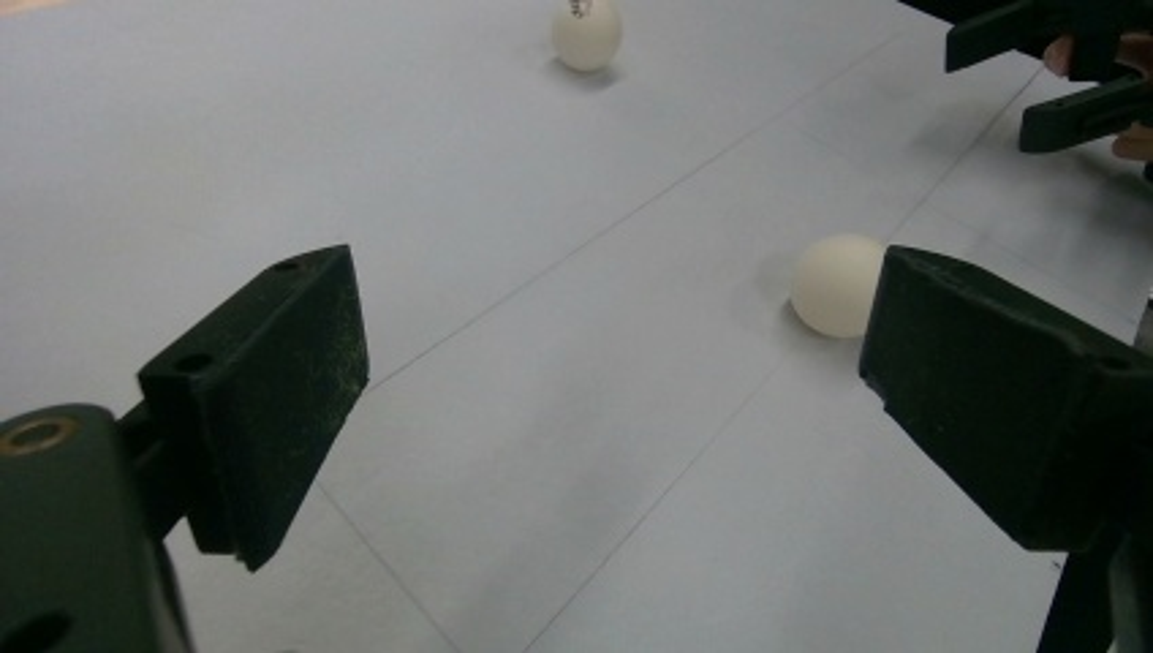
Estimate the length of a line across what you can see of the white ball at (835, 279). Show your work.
Real span ≈ 3.8 cm
Opposite edges: (822, 334), (846, 236)
Span in pixels = sqrt((846 - 822)^2 + (334 - 236)^2) = 101 px
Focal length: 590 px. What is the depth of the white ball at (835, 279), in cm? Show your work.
Depth = focal length * real span / span in pixels = 590 * 3.8 / 101 = 22.2 cm
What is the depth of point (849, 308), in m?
0.22
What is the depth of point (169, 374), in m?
0.06
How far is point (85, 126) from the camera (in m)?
0.25
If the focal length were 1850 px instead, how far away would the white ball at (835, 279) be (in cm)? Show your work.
Depth = focal length * real span / span in pixels = 1850 * 3.8 / 101 = 69.6 cm
